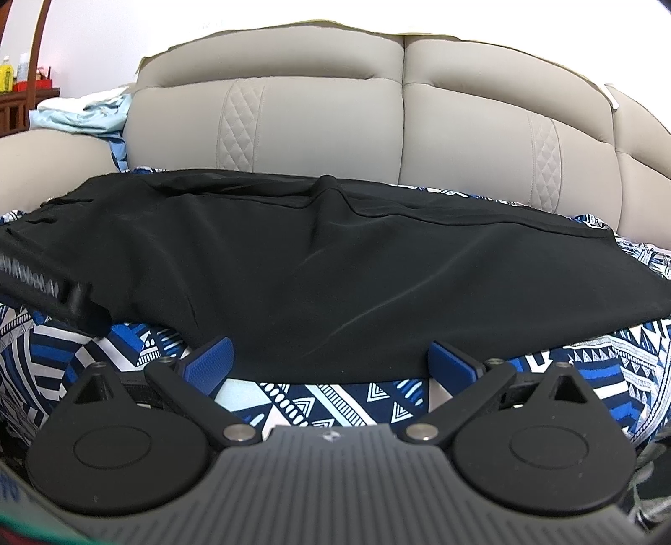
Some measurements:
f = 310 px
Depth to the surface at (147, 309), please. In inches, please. 6 in
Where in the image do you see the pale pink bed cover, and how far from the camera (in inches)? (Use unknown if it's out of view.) unknown
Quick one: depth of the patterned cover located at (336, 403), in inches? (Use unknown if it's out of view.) 5 in
